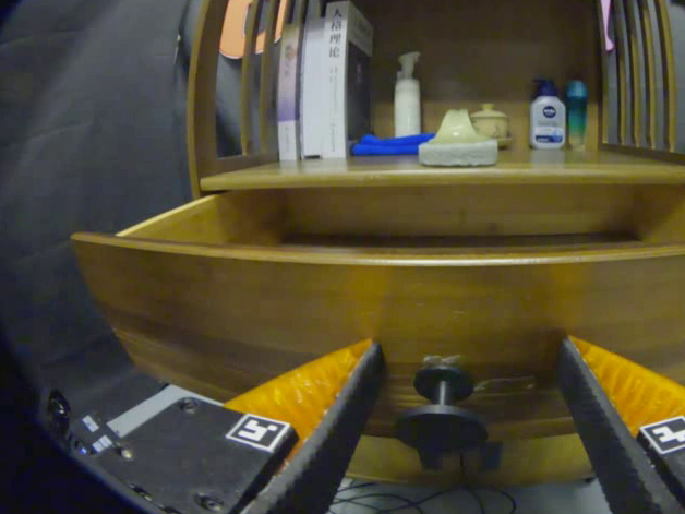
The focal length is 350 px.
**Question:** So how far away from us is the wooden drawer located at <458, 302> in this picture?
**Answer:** ~0.135 m

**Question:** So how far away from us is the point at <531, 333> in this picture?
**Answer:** ~0.132 m

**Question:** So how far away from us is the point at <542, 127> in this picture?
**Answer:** ~0.444 m

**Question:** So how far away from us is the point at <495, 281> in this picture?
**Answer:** ~0.127 m

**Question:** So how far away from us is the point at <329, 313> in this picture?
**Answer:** ~0.158 m

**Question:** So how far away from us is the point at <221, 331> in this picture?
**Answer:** ~0.190 m

